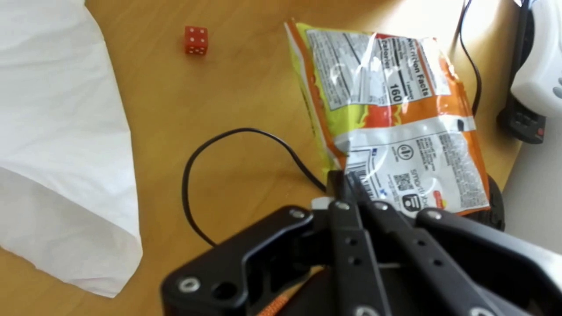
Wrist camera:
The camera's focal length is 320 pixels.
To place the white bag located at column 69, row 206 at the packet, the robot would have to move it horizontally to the right in the image.
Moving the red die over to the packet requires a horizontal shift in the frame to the right.
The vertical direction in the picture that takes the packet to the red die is up.
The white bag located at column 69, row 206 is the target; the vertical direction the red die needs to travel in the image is down.
